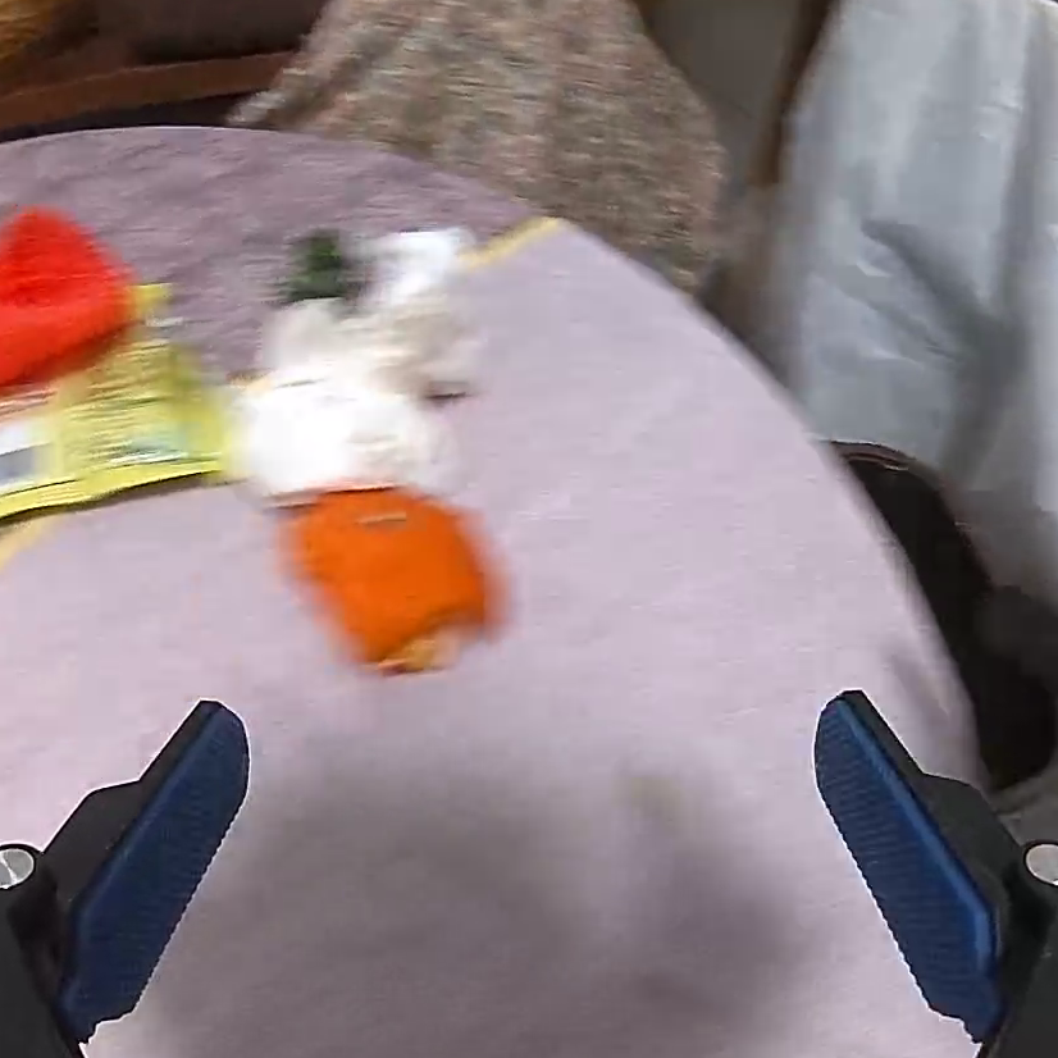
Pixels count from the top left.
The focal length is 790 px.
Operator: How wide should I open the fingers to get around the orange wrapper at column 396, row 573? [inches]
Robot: 1.9 in
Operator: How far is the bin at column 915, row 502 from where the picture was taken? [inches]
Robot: The bin at column 915, row 502 sits about 22.0 in away.
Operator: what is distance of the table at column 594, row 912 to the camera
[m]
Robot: It's roughly 0.166 m from the lens.
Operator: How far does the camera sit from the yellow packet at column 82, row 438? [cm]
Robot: The depth is 22.9 cm.
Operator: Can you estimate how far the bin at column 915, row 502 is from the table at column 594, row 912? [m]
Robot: Approximately 0.492 m.
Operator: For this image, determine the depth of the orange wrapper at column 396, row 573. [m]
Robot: Its depth is about 0.203 m.
